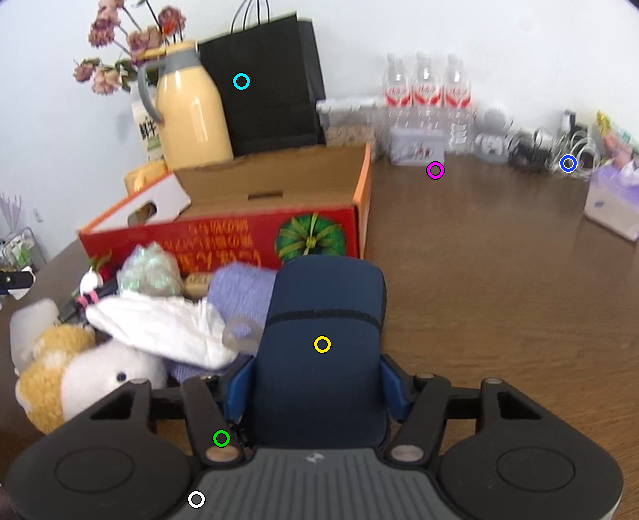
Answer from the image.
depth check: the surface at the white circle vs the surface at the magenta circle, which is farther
the surface at the magenta circle
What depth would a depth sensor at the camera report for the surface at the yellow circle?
4.8 in
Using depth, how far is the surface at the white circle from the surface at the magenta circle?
22.6 in
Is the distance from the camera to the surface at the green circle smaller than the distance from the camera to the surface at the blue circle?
yes
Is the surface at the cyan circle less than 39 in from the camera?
yes
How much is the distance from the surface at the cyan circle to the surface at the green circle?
27.2 in
